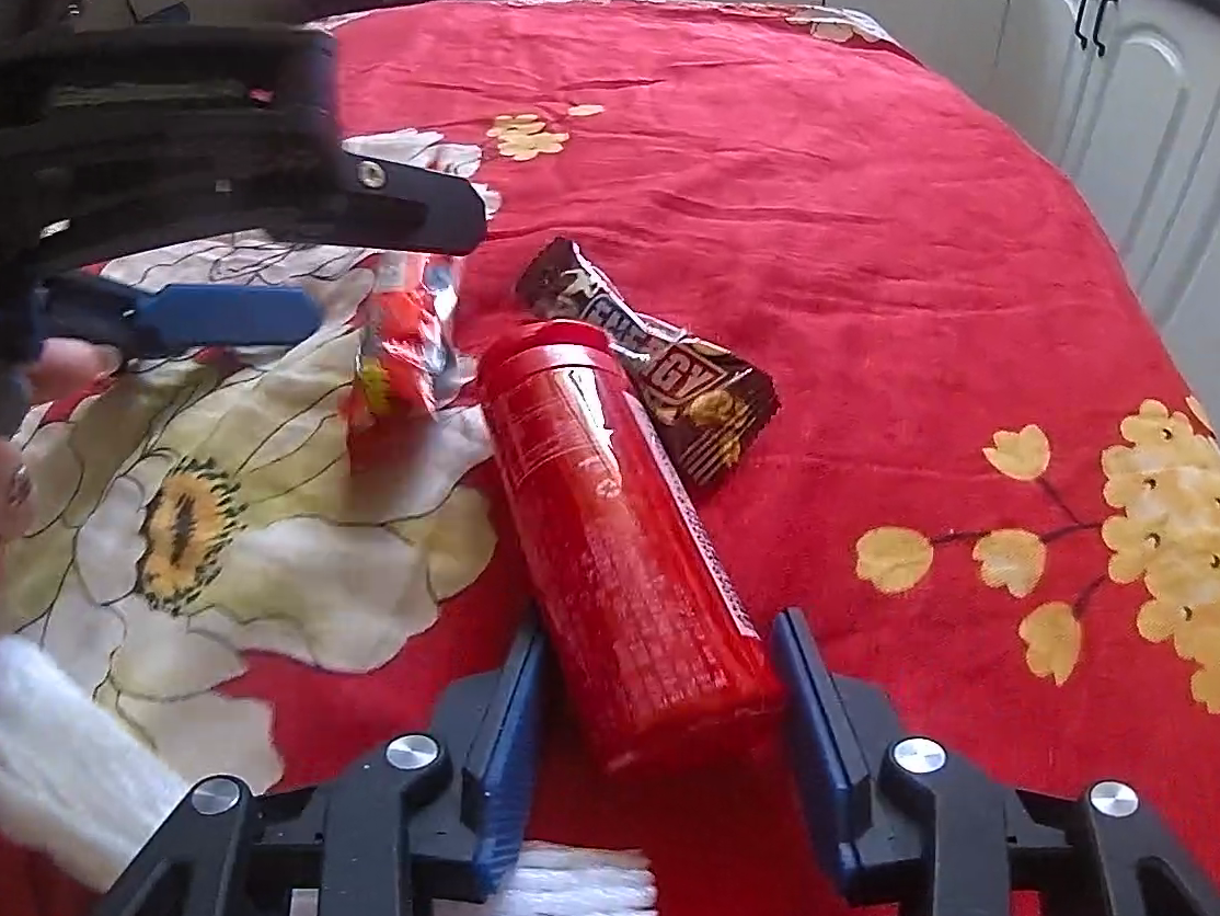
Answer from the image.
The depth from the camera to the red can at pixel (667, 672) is 9 centimetres.
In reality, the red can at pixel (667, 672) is 3 centimetres wide.
